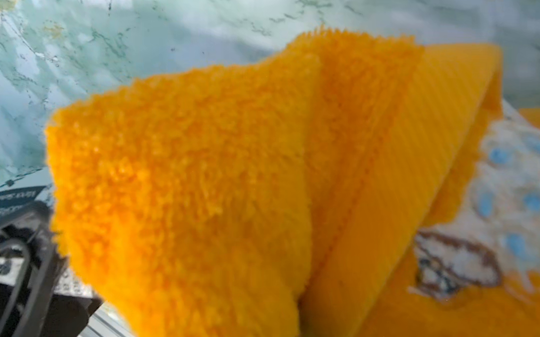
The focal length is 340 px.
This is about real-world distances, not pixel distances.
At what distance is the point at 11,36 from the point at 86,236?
23.3 centimetres

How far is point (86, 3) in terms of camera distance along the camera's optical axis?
17.0 centimetres

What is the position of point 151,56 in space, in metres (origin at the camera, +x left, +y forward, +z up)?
(0.062, 0.166, 0.055)

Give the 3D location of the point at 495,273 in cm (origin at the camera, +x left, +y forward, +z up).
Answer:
(-4.3, 7.3, -1.9)

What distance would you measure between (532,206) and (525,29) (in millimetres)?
65

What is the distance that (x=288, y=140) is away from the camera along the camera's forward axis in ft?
0.21

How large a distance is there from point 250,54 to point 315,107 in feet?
0.27

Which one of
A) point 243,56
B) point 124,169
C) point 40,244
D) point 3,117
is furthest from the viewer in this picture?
point 3,117

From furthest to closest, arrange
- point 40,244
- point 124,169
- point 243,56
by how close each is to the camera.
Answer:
point 243,56
point 40,244
point 124,169

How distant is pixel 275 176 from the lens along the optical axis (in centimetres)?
6.3

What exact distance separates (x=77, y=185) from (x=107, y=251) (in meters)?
0.01

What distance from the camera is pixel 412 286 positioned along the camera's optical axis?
0.249ft

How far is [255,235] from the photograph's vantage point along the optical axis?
0.06 m

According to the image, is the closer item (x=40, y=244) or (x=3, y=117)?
(x=40, y=244)

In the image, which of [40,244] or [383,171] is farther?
[40,244]

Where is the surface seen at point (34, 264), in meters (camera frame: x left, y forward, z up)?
(0.081, 0.110, -0.030)

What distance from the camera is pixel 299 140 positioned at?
2.61 inches

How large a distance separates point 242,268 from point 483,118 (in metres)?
0.06

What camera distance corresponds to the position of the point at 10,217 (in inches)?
4.25

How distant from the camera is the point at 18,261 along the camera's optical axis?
113 mm

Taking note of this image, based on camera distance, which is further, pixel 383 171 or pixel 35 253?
pixel 35 253

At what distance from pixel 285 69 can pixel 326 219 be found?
0.03 metres

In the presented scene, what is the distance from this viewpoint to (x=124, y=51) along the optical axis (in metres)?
0.17
